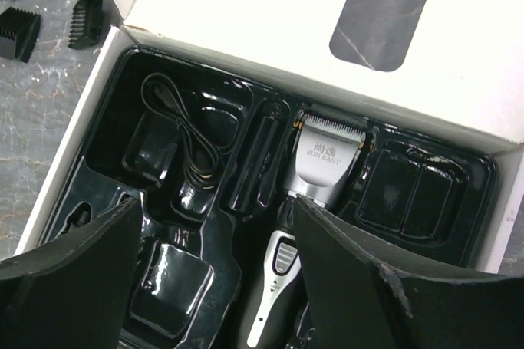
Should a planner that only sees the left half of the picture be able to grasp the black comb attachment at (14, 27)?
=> Yes.
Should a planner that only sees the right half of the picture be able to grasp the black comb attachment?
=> No.
